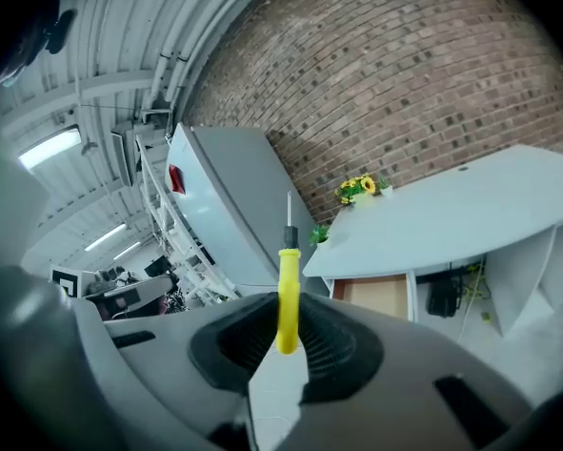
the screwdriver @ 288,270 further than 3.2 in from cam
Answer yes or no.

yes

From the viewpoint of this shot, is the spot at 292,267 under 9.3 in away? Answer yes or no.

yes

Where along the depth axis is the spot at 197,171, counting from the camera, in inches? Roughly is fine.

20 in

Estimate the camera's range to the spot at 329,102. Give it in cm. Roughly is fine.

61 cm

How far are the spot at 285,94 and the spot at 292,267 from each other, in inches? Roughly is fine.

40 in

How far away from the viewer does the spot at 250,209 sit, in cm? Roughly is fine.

61 cm

